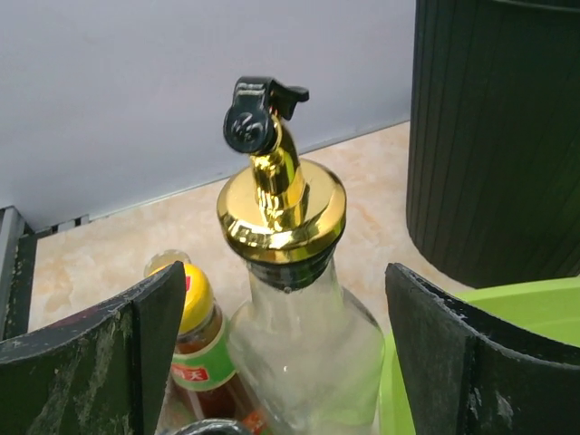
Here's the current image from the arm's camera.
<question>farther from camera: the spot at pixel (278, 102) or the spot at pixel (77, 238)? Return JSON.</question>
<answer>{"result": "spot at pixel (77, 238)"}</answer>
<question>Which of the two, the spot at pixel (523, 279) or the spot at pixel (459, 24), is further from the camera? Return JSON.</question>
<answer>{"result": "spot at pixel (523, 279)"}</answer>
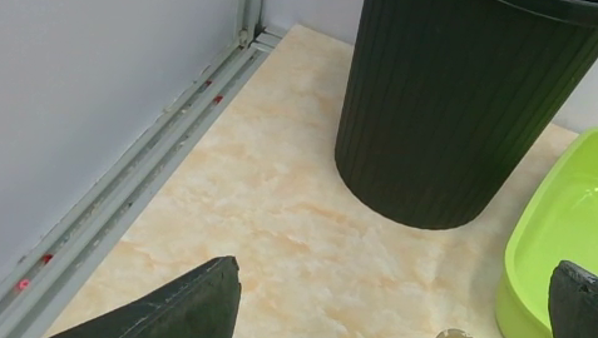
<question>farther from camera: the spot at pixel (509, 159) or the spot at pixel (218, 26)? Return JSON.</question>
<answer>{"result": "spot at pixel (218, 26)"}</answer>
<question>Which of the two, the spot at pixel (594, 107) or the spot at pixel (401, 120), is further from the camera? Return JSON.</question>
<answer>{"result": "spot at pixel (594, 107)"}</answer>
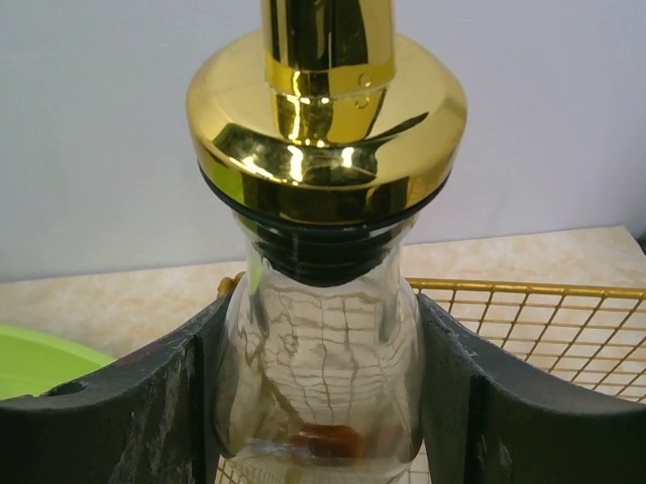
<question>farther from camera: the spot at pixel (182, 28) or the spot at pixel (417, 419)? Return JSON.</question>
<answer>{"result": "spot at pixel (182, 28)"}</answer>
<question>Which of the two, the spot at pixel (178, 234) or the spot at pixel (468, 406), is further from the camera? Return JSON.</question>
<answer>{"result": "spot at pixel (178, 234)"}</answer>
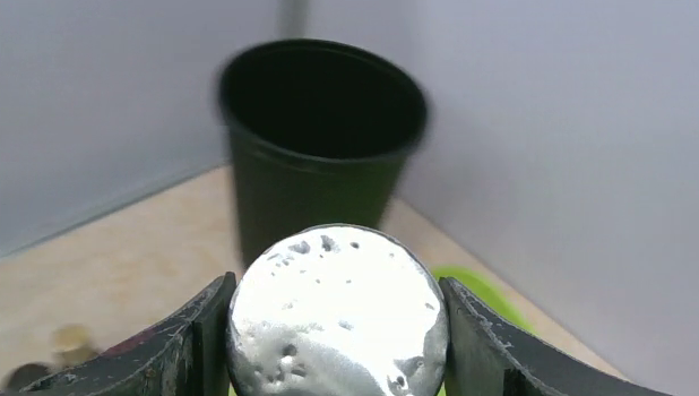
<question>farther from camera: the spot at pixel (534, 13) or the spot at pixel (419, 370)? Return JSON.</question>
<answer>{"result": "spot at pixel (534, 13)"}</answer>
